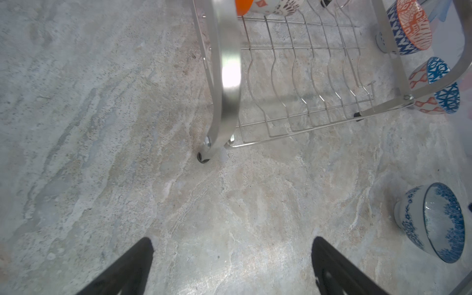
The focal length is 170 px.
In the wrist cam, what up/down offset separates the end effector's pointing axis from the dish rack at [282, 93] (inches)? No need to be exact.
2 up
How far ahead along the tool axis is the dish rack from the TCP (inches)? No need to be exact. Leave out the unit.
9
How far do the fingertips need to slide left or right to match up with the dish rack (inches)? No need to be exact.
3 right
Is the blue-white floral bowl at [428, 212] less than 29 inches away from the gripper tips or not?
yep
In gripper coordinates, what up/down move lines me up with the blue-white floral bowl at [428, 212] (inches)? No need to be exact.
4 down
